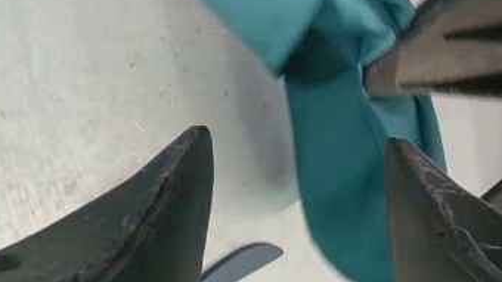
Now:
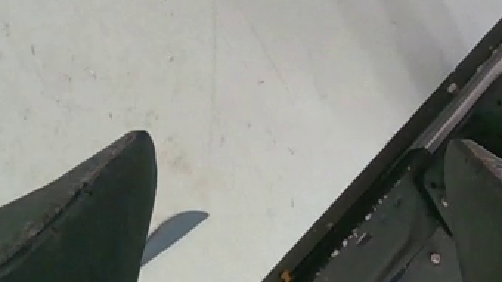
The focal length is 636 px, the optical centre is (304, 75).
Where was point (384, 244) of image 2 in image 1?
out of view
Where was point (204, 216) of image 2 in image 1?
[277, 254]
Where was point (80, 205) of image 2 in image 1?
on the gripper
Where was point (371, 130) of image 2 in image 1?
hidden
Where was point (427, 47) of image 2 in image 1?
out of view
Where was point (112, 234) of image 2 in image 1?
on the gripper
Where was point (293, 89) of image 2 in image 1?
hidden
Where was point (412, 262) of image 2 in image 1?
out of view
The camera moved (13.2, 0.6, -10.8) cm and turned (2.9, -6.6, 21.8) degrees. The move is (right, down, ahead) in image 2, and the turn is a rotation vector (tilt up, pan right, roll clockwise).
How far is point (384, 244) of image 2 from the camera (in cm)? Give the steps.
In image 1: out of view, so can't triangulate
Estimated depth ≈ 53.5 cm
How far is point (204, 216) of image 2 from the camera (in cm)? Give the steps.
In image 1: (277, 254)
Lens distortion: small
With the camera's turn undone = (277, 254) rotated by (-2.9, 6.6, -21.8) degrees = (425, 273)
Disparity in x = 425 - 204 = 221 px
Pixels from centre = 425 - 304 = 121 px
Depth = (focal length * move right - pixels from centre * move ahead) / disparity = (636 * 13.2 - 121 * (-10.8)) / 221 = (8395.2 - (-1306.8)) / 221 = 9702 / 221 = 43.9 cm
